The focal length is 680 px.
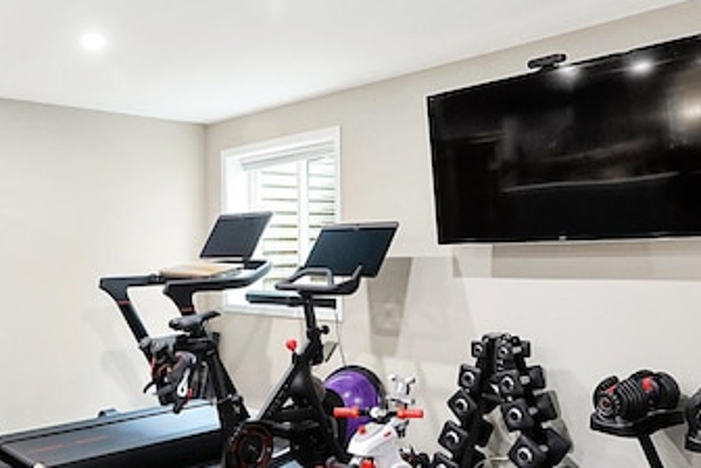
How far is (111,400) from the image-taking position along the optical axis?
520 centimetres

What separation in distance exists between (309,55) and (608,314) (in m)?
2.15

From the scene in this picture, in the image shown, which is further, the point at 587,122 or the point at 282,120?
the point at 282,120

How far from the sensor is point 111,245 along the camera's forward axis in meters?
5.26

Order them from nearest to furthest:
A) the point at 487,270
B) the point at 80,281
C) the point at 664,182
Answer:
1. the point at 664,182
2. the point at 487,270
3. the point at 80,281

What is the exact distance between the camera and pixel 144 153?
5530 millimetres

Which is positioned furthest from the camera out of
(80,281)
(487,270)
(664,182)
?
(80,281)

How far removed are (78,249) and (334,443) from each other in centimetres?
263

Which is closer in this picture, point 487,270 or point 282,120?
point 487,270

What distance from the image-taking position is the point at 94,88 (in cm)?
455

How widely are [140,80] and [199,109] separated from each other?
3.19ft

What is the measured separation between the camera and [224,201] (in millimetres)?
5732

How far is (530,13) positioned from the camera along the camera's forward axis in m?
3.57

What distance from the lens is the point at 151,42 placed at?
3675 mm

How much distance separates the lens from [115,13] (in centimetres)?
322

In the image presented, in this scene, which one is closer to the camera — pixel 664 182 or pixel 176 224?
pixel 664 182

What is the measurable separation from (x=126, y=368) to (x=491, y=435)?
114 inches

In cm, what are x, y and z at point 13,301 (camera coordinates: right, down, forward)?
(-246, 49, 466)

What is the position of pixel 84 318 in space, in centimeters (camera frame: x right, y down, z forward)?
(-208, 66, 506)

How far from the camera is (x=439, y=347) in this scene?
4335 mm

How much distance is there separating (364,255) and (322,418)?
3.23 ft

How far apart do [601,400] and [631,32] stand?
1807mm

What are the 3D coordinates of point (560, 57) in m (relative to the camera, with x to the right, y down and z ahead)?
(1.01, -0.87, 3.62)
